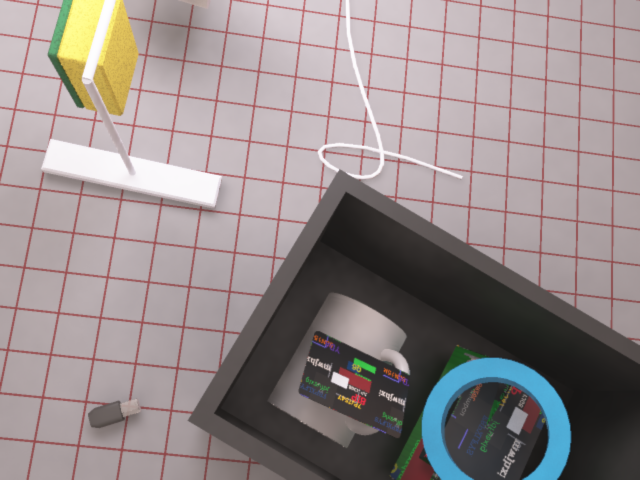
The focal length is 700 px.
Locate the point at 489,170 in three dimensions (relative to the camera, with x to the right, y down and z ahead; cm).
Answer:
(16.8, -6.9, 69.5)

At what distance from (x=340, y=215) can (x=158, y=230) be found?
0.190 metres

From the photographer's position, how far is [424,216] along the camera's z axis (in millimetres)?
677

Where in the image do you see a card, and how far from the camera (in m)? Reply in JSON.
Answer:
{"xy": [355, 384], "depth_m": 0.521}

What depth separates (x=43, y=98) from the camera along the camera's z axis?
2.166 ft

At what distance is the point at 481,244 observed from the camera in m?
0.677

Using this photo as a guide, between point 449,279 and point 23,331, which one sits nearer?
point 449,279

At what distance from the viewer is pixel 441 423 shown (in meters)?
0.517

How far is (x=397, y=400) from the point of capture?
0.531m

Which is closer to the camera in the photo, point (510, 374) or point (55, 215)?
point (510, 374)

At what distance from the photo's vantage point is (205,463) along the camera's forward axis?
0.607 meters

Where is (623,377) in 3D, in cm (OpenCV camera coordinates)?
(23.3, 10.6, 53.8)

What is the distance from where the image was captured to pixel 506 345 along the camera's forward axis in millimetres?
636

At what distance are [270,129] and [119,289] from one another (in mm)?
207

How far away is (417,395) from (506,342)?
9.3 cm

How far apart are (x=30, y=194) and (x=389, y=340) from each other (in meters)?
0.351

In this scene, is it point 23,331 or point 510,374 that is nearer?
point 510,374

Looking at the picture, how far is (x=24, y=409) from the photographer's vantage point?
0.600 meters

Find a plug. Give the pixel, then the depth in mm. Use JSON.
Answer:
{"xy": [112, 413], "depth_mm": 596}
